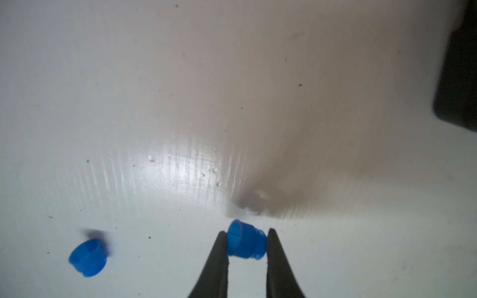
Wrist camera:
gripper-frame in-plane fingertip move to the blue stopper @ (246, 238) (centimeters) ... 0.1 to the right / 1.0 up
the blue stopper @ (246, 238) depth from viewpoint (centimeters) ... 8.6
